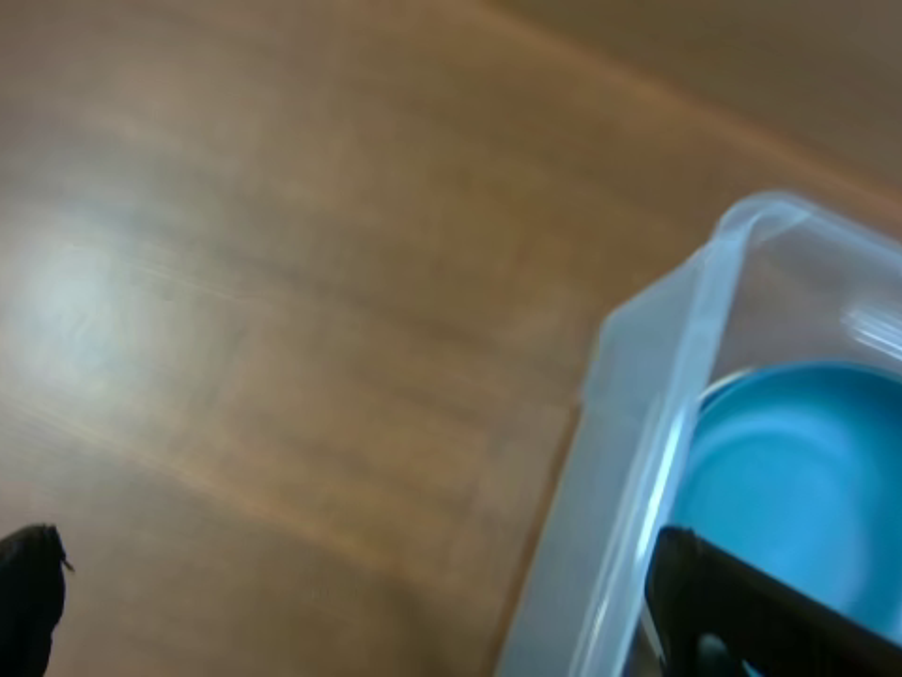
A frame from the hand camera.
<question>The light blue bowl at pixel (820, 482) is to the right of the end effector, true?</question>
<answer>yes</answer>
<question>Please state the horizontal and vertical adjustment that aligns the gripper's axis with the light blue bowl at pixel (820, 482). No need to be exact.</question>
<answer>right by 27 cm, down by 16 cm</answer>
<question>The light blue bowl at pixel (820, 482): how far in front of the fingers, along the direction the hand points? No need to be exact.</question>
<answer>22 cm</answer>
